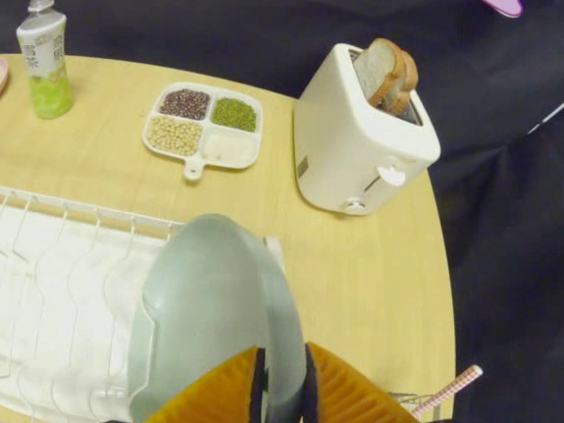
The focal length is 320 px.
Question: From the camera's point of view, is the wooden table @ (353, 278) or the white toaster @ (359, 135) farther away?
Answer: The wooden table

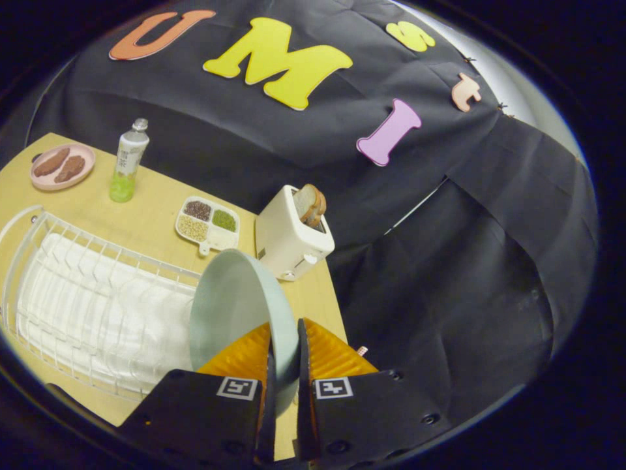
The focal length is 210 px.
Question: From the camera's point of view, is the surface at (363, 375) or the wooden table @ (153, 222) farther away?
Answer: The wooden table @ (153, 222)

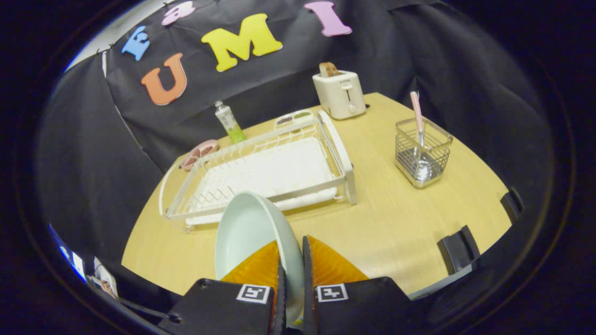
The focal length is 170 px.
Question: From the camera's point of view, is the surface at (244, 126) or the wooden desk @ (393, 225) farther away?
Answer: The surface at (244, 126)

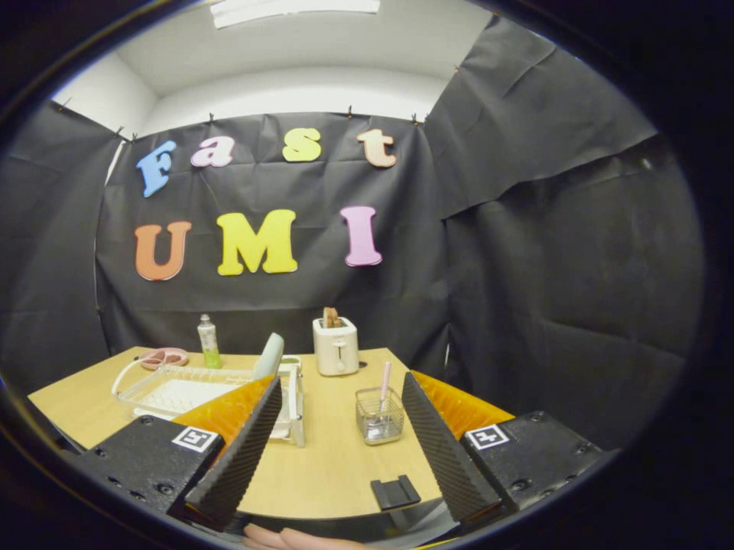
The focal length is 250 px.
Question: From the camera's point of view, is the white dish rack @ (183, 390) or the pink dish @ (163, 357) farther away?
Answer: The pink dish

